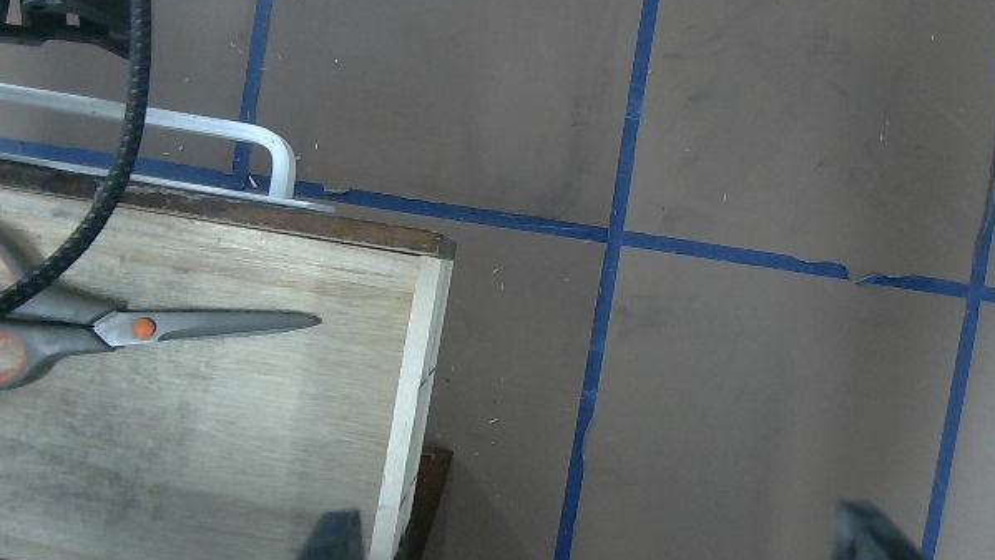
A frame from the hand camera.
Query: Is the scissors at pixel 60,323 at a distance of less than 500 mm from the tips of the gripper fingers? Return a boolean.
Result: True
